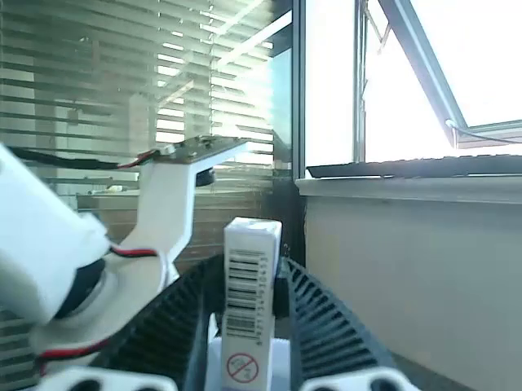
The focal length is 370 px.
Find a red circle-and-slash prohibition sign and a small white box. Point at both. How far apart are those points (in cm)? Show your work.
Red circle-and-slash prohibition sign: at (241, 368), depth: about 12.4 cm
Small white box: at (249, 301), depth: about 11.8 cm
Difference in the image plane: about 2.4 cm
Depth difference = 12.4 - 11.8 = 0.6 cm
Distance = sqrt(difference in the image plane^2 + depth difference^2) = sqrt(2.4^2 + 0.6^2) = 2.5 cm
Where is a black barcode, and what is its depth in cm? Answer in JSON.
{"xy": [239, 287], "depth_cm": 11.8}
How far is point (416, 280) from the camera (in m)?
0.540
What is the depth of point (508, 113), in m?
0.847
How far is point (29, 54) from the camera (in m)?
0.552
